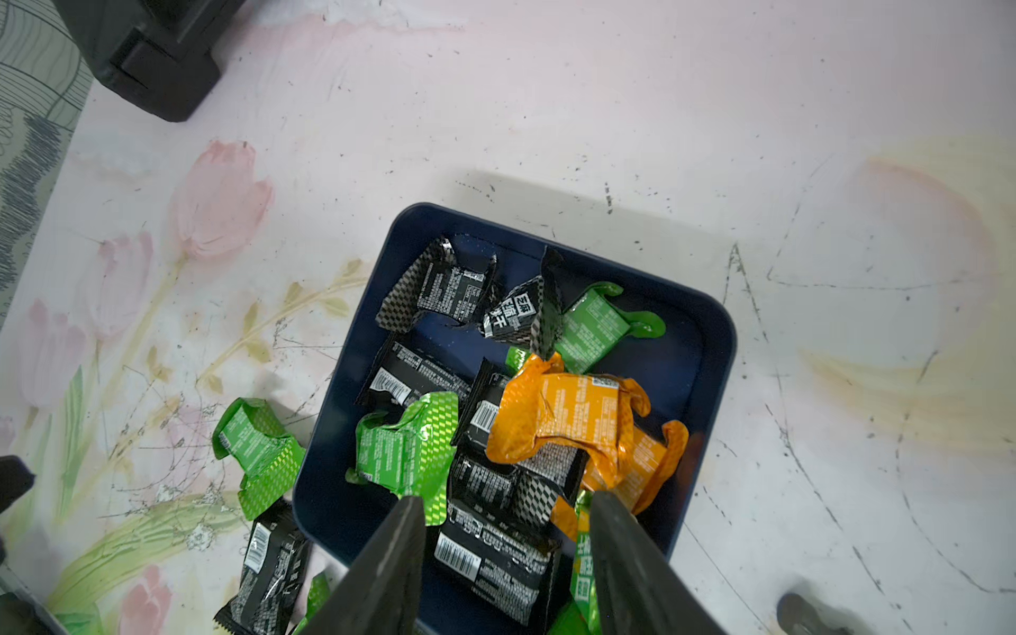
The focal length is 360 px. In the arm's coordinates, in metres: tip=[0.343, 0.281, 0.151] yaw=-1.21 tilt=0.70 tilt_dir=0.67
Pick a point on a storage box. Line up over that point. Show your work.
Storage box: pixel (681, 357)
Where the gripper would land: (551, 451)
Gap right in the image ≈ 0.074 m
Gap up in the image ≈ 0.048 m
Image right, in the arm's axes = (cos(yaw), sin(yaw)) = (cos(-1.21), sin(-1.21)) = (0.353, -0.936)
Image up, in the arm's axes = (-sin(yaw), cos(yaw)) = (0.936, 0.353)
Move = gap right × image right + gap up × image up = 0.074 × (0.353, -0.936) + 0.048 × (0.936, 0.353) = (0.071, -0.052) m
Goal = tip + move = (0.343, 0.281) + (0.071, -0.052) = (0.414, 0.229) m
Length of the move = √(0.071² + (-0.052)²) = 0.088 m
Already lined up (within 0.02 m)? 0.088 ≥ 0.02, so no
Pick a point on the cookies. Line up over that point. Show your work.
Cookies: pixel (572, 417)
Where the gripper would land: (551, 451)
Gap right in the image ≈ 0.012 m
Gap up in the image ≈ 0.018 m
Image right, in the arm's axes = (cos(yaw), sin(yaw)) = (cos(-1.21), sin(-1.21)) = (0.353, -0.936)
Image up, in the arm's axes = (-sin(yaw), cos(yaw)) = (0.936, 0.353)
Move = gap right × image right + gap up × image up = 0.012 × (0.353, -0.936) + 0.018 × (0.936, 0.353) = (0.021, -0.005) m
Goal = tip + move = (0.343, 0.281) + (0.021, -0.005) = (0.364, 0.276) m
Length of the move = √(0.021² + (-0.005)²) = 0.022 m
Already lined up (within 0.02 m)? 0.022 ≥ 0.02, so no
